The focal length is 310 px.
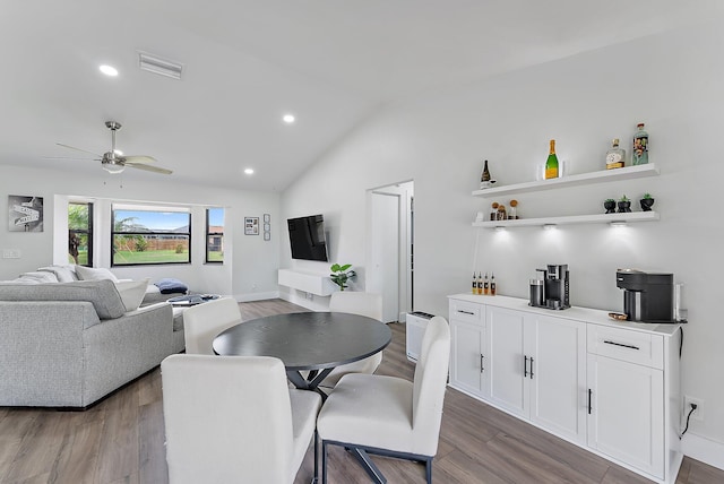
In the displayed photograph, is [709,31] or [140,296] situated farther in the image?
[140,296]

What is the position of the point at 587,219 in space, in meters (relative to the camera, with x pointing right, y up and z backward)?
(1.66, 0.16, -2.31)

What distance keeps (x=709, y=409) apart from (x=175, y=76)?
525cm

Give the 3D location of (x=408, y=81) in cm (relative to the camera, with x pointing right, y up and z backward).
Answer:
(52, 178, -349)

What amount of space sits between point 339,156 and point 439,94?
2.11 metres

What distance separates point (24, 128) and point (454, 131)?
534cm

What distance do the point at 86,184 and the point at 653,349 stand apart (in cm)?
751

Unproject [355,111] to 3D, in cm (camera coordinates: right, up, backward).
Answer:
(-9, 188, -452)

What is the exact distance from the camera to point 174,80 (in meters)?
3.51

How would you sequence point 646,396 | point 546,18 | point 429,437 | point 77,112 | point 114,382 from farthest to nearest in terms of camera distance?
point 77,112 → point 114,382 → point 546,18 → point 646,396 → point 429,437

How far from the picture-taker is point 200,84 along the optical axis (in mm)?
3598

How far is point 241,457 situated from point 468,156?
3163mm

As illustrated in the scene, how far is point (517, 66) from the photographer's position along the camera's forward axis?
282cm

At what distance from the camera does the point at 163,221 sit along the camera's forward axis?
7066 millimetres

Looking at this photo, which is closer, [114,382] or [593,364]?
[593,364]

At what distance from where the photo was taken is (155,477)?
1.76 metres

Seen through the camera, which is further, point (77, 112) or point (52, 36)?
point (77, 112)

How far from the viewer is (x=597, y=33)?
223 cm

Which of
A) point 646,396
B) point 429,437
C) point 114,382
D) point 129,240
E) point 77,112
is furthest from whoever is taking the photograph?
point 129,240

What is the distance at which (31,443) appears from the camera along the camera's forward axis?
2.06 meters

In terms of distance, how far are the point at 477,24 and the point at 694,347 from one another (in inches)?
104

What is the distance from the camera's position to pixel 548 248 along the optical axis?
2.71 m

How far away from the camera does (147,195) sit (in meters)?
6.00
